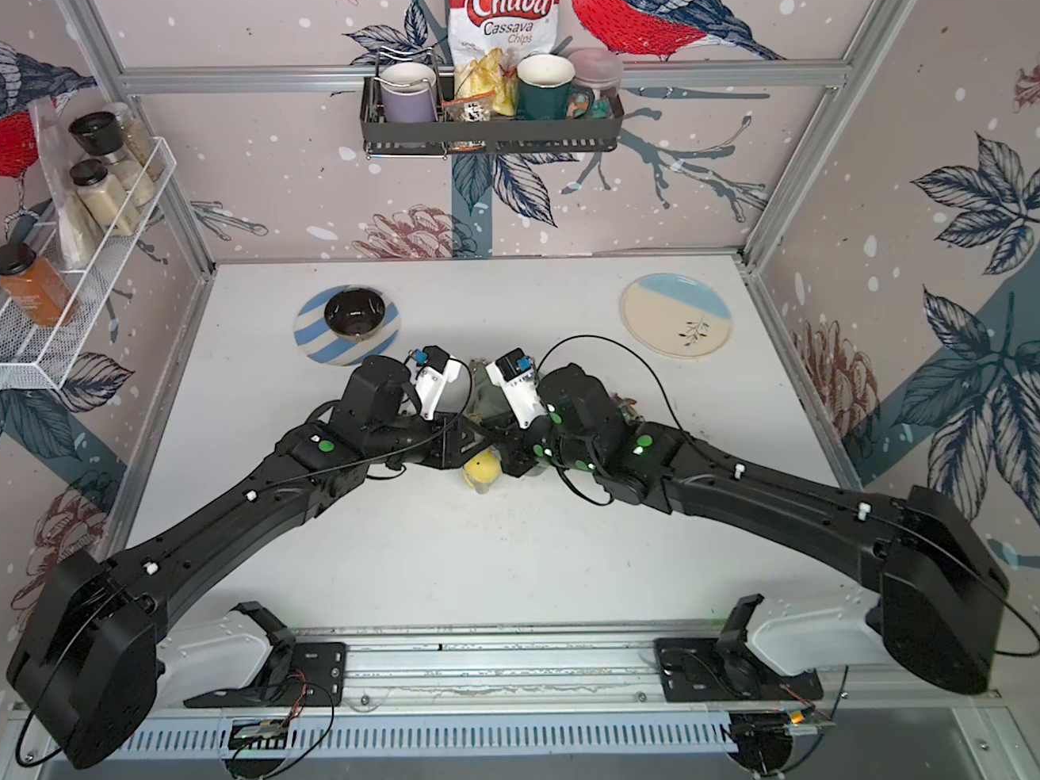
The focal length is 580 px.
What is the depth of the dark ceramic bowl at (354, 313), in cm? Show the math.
Edges: (322, 313), (387, 313)
Real size ≈ 12.0 cm
Size in pixels = 387 − 322 = 65 px
Distance from the camera = focal length × real size / size in pixels = 580 × 12.0 / 65 = 107.1 cm
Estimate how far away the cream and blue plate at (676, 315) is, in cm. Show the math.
Edges: (620, 315), (731, 315)
Real size ≈ 21.9 cm
Size in pixels = 731 − 620 = 111 px
Distance from the camera = focal length × real size / size in pixels = 580 × 21.9 / 111 = 114.4 cm
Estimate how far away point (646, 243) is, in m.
1.284
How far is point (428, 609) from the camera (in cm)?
80.4
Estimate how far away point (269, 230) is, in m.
1.224
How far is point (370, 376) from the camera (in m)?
0.613
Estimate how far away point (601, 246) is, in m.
1.288
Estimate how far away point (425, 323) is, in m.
1.124
